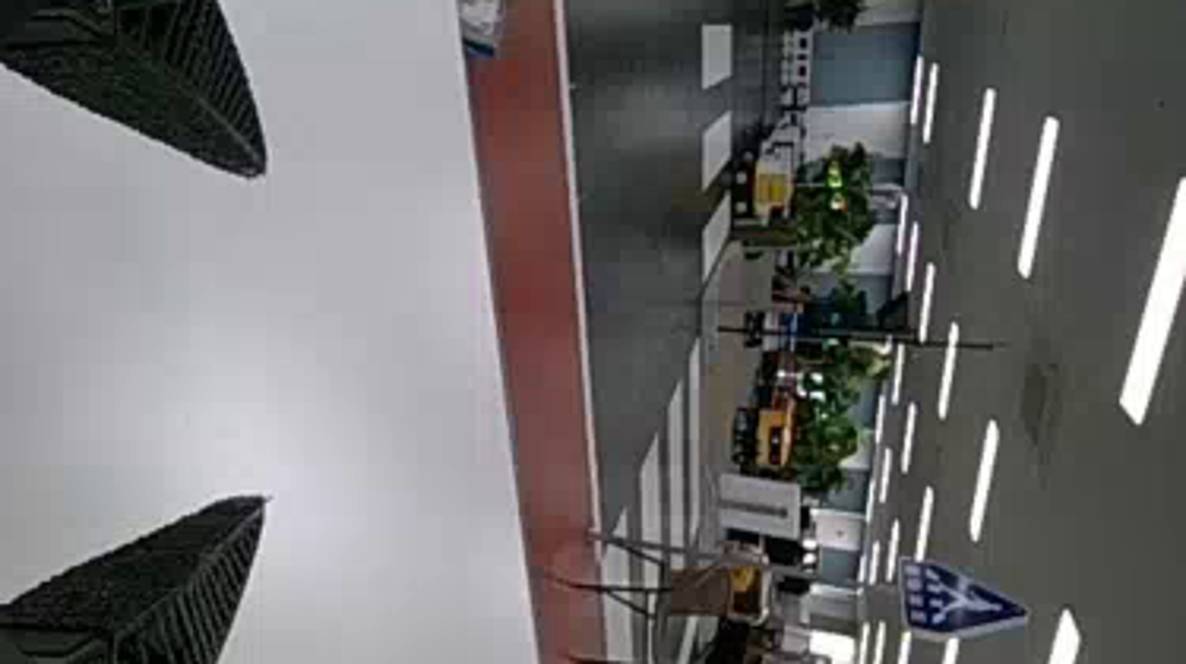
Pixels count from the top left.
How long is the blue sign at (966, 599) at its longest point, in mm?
529 millimetres
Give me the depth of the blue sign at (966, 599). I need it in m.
3.118 metres
